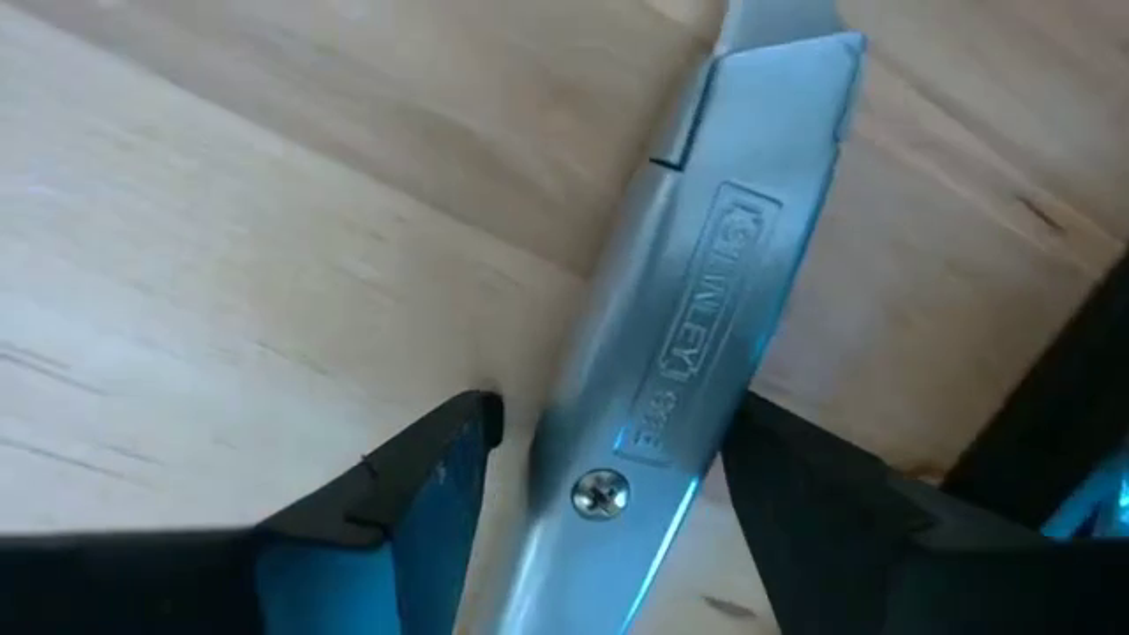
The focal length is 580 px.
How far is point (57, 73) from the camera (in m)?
0.08
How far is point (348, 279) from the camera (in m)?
0.10
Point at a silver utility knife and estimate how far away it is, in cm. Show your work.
Location: (680, 336)
Opposite edges: (591, 291), (762, 356)
Apparent size = √((762 − 591)² + (356 − 291)²) = 183 px
Real size ≈ 2.7 cm
Distance from the camera = focal length × real size / apparent size = 580 × 2.7 / 183 = 8.6 cm
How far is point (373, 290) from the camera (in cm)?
9.7
